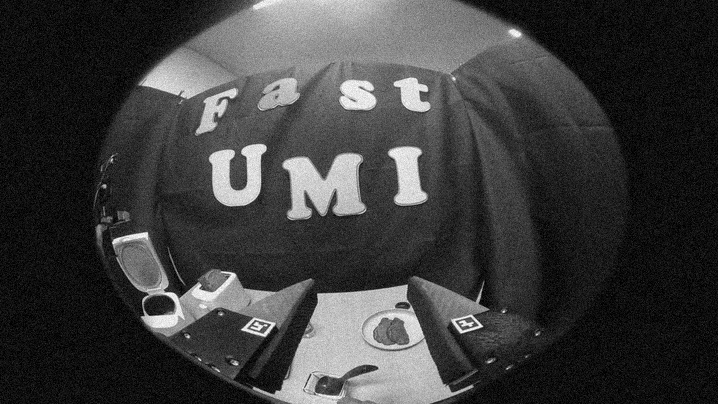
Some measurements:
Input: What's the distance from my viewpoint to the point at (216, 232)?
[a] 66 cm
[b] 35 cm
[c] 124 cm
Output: a
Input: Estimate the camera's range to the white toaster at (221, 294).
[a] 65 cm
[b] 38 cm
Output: b
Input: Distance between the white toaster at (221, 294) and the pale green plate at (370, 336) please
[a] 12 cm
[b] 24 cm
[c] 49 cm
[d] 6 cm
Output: c
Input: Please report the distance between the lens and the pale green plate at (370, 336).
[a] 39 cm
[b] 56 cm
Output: a
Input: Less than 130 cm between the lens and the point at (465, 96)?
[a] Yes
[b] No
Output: a
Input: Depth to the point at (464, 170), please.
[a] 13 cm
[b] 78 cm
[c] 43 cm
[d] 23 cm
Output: b
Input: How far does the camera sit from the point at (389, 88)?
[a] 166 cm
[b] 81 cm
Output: b
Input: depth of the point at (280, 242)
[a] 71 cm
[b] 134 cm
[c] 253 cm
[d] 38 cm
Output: a
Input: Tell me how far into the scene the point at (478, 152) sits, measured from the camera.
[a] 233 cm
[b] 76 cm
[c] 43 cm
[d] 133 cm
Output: b
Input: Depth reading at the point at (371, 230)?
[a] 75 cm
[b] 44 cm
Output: a
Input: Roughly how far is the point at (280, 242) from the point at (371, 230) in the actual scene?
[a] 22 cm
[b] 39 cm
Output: b
